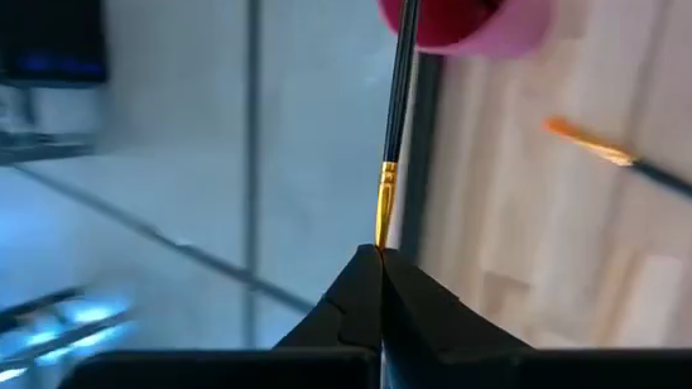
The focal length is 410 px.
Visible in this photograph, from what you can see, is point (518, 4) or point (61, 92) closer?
point (518, 4)

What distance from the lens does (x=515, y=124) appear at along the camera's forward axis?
0.31 m

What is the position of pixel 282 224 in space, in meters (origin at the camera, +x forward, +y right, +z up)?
(1.683, -0.263, -0.122)

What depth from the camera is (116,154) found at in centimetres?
234.5

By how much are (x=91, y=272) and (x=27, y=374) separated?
0.71 m

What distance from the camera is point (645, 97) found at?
265 millimetres

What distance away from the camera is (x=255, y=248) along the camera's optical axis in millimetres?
1807

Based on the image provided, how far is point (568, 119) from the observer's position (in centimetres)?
29.2

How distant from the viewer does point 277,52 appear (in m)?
1.52

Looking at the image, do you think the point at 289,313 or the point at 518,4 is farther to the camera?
the point at 289,313

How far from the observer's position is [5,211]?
346.9 cm

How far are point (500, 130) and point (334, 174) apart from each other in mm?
1178

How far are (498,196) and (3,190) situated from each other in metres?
4.31

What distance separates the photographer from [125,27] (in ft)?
6.72

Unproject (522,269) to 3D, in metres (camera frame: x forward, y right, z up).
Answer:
(0.330, 0.142, -0.060)

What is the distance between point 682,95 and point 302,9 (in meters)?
1.36

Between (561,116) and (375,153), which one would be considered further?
(375,153)

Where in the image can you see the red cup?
(465,6)

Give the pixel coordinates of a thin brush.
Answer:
[398, 101]
